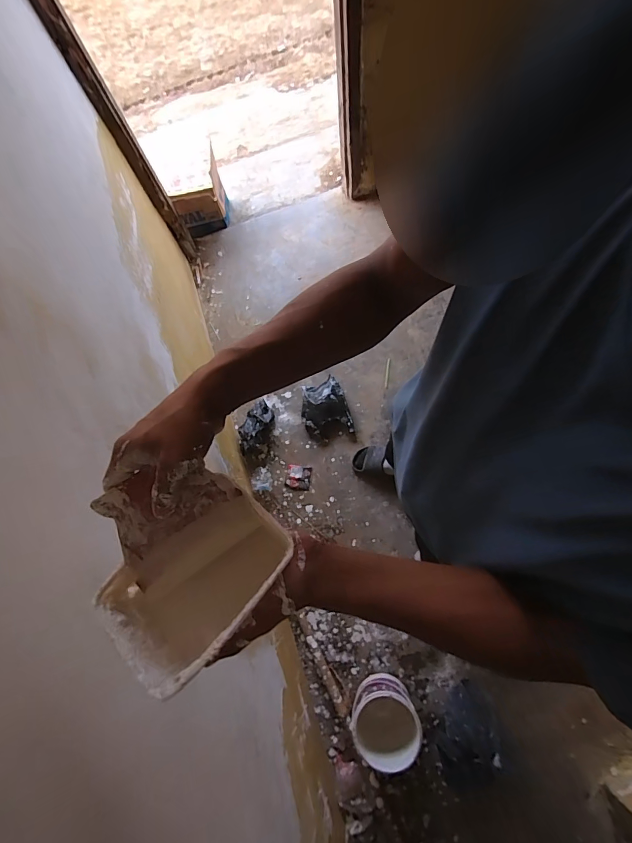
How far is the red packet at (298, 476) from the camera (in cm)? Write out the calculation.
Edge pixels: (285, 478), (311, 477)
True span ≈ 9.8 cm
Span in the image = √((311 - 285)² + (478 - 477)²) = 26 px
Focal length ≈ 380 px
Depth = focal length · true span / span in the image = 380 · 9.8 / 26 = 143.2 cm
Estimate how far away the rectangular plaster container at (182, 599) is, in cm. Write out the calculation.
Edge pixels: (122, 656), (271, 516)
True span ≈ 19.5 cm
Span in the image = √((271 - 122)² + (656 - 516)²) = 204 px
Depth = focal length · true span / span in the image = 380 · 19.5 / 204 = 36.3 cm
